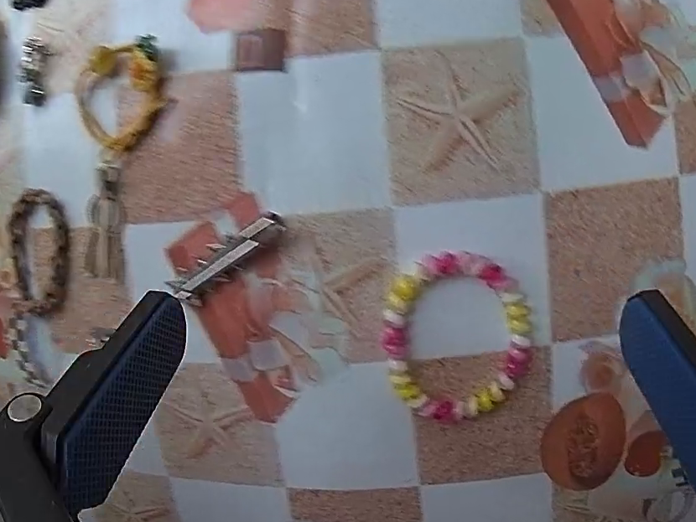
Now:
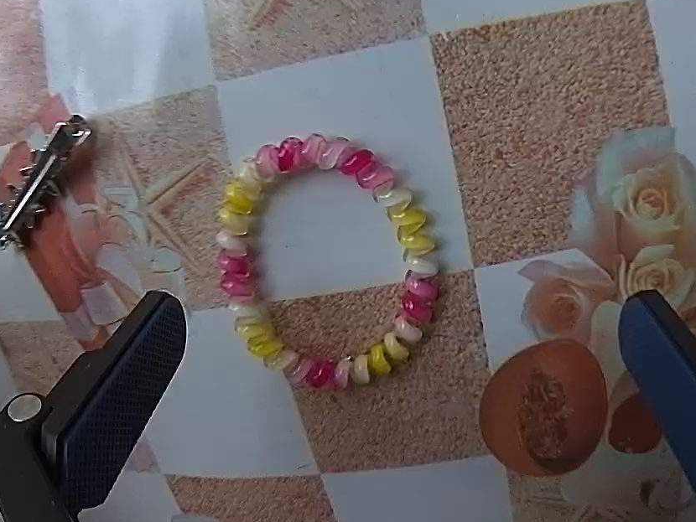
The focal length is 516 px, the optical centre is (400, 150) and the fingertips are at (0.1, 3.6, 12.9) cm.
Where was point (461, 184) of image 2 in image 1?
[550, 289]
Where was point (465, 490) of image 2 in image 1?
[522, 499]
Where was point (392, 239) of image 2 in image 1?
[503, 321]
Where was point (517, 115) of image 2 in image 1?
[590, 247]
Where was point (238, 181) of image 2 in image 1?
[407, 277]
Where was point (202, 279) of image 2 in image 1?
[361, 341]
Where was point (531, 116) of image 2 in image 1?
[598, 249]
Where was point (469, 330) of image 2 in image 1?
[542, 384]
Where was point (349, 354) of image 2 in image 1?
[462, 397]
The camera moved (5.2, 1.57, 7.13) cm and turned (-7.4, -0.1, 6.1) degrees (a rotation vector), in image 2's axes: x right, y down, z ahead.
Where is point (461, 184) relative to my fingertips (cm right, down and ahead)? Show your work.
Same point in image 1: (550, 289)
Lens distortion: too large to triangulate
Depth by eye ≈ 14.2 cm
Right of the camera = (x - centre x) · depth / focal length = (461 - 400) · 14.2 / 516 = 1.7 cm
Down from the camera = (y - centre y) · depth / focal length = (184 - 150) · 14.2 / 516 = 0.9 cm
From the fingertips = (right, down, depth) - fingertips = (1.7, 0.9, 14.2) - (0.1, 3.6, 12.9) = (1.6, -2.7, 1.3) cm
Between the fingers? no
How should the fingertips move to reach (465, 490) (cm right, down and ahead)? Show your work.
Same point in image 1: (522, 499)
Lens distortion: too large to triangulate
Depth by eye ≈ 14.8 cm
Right of the camera ≈ 2.2 cm
Down from the camera ≈ 11.6 cm
From the fingertips = (right, down, depth) - fingertips = (2.2, 11.6, 14.8) - (0.1, 3.6, 12.9) = (2.1, 8.0, 1.9) cm
Between the fingers? no
